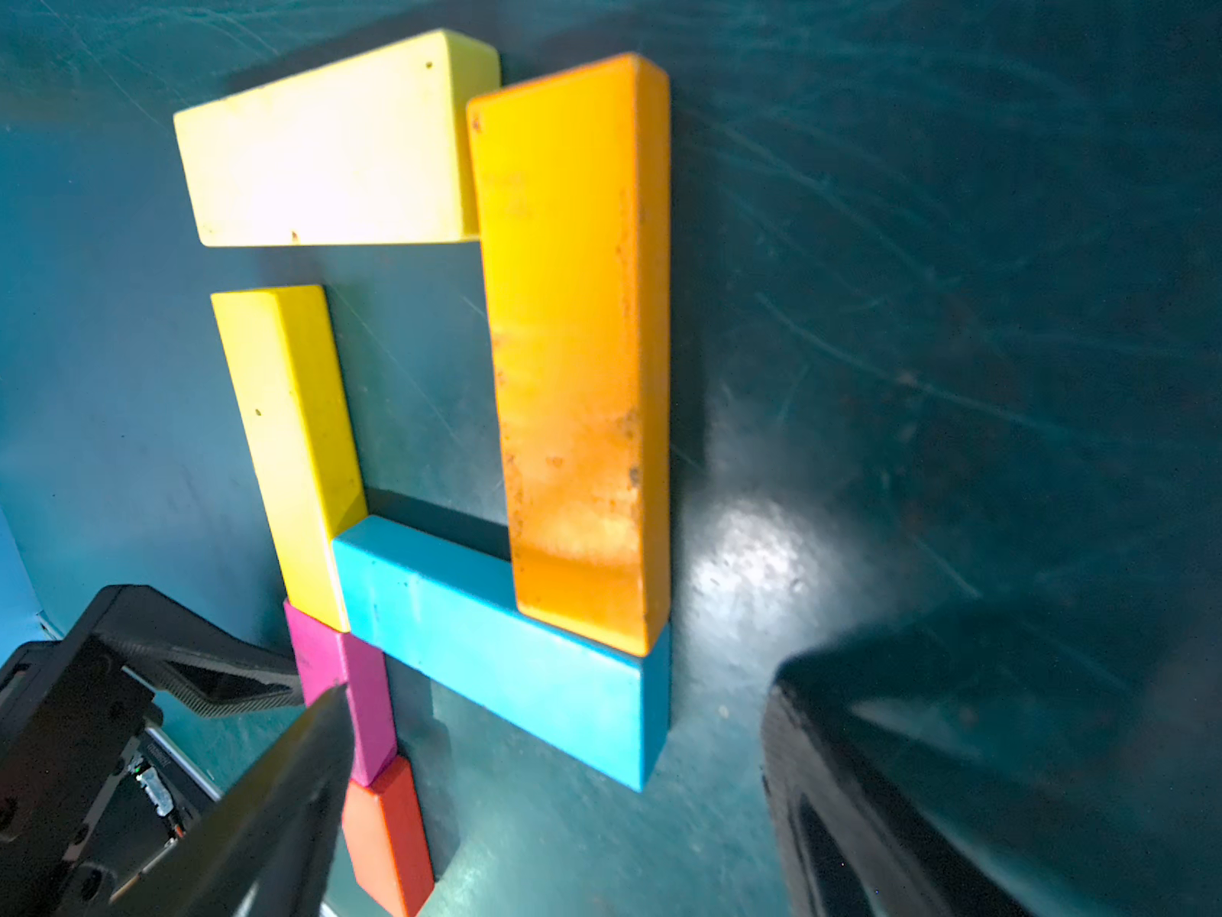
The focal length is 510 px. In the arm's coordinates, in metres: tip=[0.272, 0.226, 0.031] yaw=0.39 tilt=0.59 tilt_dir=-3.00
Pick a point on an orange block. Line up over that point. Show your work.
Orange block: at (389, 861)
Going straight down, the gripper lands at: (575, 695)
Error right in the image ~ -0.073 m
Error up in the image ~ -0.110 m
Image right, in the arm's axes = (cos(yaw), sin(yaw)) = (cos(0.39), sin(0.39)) = (0.925, 0.380)
Image up, in the arm's axes = (-sin(yaw), cos(yaw)) = (-0.380, 0.925)
Move = error right * image right + error up * image up = -0.073 * (0.925, 0.380) + (-0.110) * (-0.380, 0.925) = (-0.026, -0.129) m
Target = tip + move = (0.272, 0.226) + (-0.026, -0.129) = (0.246, 0.097) m
Length of the move = sqrt((-0.026)**2 + (-0.129)**2) = 0.132 m
Lined up before the move (within 0.02 m)? 0.132 >= 0.02, so no
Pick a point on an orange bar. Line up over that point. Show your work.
Orange bar: at (568, 135)
Going straight down, the gripper lands at: (575, 695)
Error right in the image ~ -0.003 m
Error up in the image ~ 0.093 m
Image right, in the arm's axes = (cos(yaw), sin(yaw)) = (cos(0.39), sin(0.39)) = (0.925, 0.380)
Image up, in the arm's axes = (-sin(yaw), cos(yaw)) = (-0.380, 0.925)
Move = error right * image right + error up * image up = -0.003 * (0.925, 0.380) + 0.093 * (-0.380, 0.925) = (-0.038, 0.085) m
Target = tip + move = (0.272, 0.226) + (-0.038, 0.085) = (0.234, 0.311) m
Length of the move = sqrt((-0.038)**2 + 0.085**2) = 0.093 m
Lined up before the move (within 0.02 m)? 0.093 >= 0.02, so no
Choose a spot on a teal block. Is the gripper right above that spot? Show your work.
Teal block: at (425, 594)
Going straight down, the gripper lands at: (575, 695)
Error right in the image ~ -0.040 m
Error up in the image ~ 0.008 m
Image right, in the arm's axes = (cos(yaw), sin(yaw)) = (cos(0.39), sin(0.39)) = (0.925, 0.380)
Image up, in the arm's axes = (-sin(yaw), cos(yaw)) = (-0.380, 0.925)
Move = error right * image right + error up * image up = -0.040 * (0.925, 0.380) + 0.008 * (-0.380, 0.925) = (-0.040, -0.008) m
Target = tip + move = (0.272, 0.226) + (-0.040, -0.008) = (0.232, 0.218) m
Length of the move = sqrt((-0.040)**2 + (-0.008)**2) = 0.041 m
Lined up (within 0.02 m)? 0.041 >= 0.02, so no
